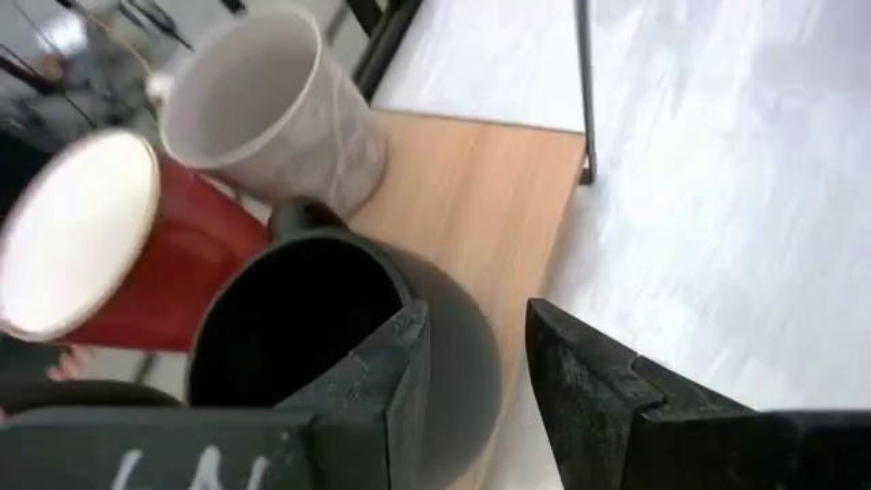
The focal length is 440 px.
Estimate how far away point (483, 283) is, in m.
0.23
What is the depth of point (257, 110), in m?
0.26
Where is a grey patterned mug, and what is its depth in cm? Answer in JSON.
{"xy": [301, 128], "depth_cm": 20.0}
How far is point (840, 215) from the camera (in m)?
0.23
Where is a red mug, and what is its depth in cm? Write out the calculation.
Pixel: (128, 238)
Edge pixels: (52, 341), (184, 168)
Apparent size = √((184 − 52)² + (341 − 168)²) = 218 px
Physical size ≈ 7.9 cm
Depth = focal length × physical size ÷ apparent size = 440 × 7.9 ÷ 218 = 15.9 cm
